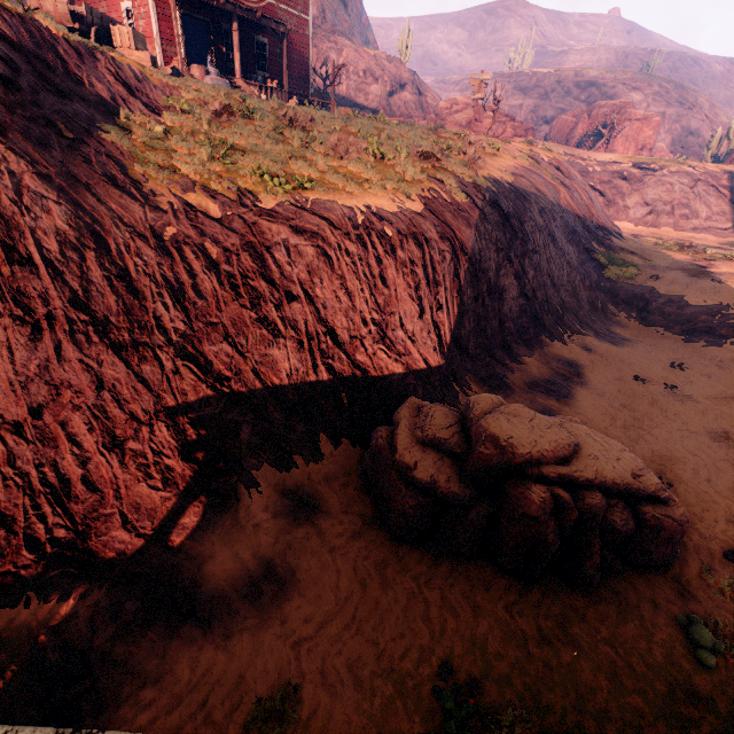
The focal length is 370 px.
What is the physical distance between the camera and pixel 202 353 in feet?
22.9

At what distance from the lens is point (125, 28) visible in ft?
40.5

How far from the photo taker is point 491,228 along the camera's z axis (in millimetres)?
12492

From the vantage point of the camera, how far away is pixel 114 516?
568 centimetres

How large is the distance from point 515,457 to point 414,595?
2.63 meters

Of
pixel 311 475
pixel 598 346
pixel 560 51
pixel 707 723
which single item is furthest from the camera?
pixel 560 51

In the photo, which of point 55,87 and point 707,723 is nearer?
point 707,723

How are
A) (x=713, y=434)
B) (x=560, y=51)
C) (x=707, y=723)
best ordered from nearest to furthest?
1. (x=707, y=723)
2. (x=713, y=434)
3. (x=560, y=51)

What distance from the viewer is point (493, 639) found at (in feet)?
17.0

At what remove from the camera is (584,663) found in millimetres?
5008

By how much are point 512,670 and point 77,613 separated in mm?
5869

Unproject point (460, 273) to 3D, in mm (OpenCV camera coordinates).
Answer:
(2766, -2766, 10859)

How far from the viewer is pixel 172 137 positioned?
10242mm

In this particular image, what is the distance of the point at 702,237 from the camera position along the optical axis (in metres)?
29.3

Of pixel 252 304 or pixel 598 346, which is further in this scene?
pixel 598 346

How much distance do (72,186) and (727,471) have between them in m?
14.9

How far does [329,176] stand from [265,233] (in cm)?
357

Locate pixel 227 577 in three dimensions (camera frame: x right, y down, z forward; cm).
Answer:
(-211, 319, 557)

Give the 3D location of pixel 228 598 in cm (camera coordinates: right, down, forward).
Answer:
(-200, 335, 532)

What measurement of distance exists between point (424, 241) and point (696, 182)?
120 ft

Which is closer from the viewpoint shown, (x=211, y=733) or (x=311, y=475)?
(x=211, y=733)

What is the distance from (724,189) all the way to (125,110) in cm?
4414

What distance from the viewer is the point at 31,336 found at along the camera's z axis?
219 inches
